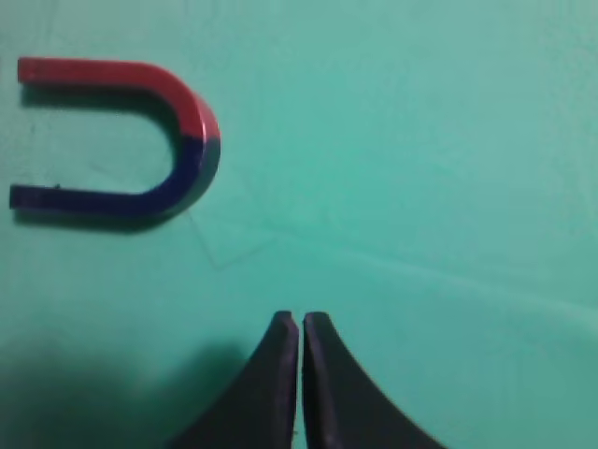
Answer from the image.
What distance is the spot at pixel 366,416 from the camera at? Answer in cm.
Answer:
7.1 cm
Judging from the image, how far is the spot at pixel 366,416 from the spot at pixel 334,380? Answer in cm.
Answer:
1.2 cm
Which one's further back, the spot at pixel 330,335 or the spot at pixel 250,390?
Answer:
the spot at pixel 330,335
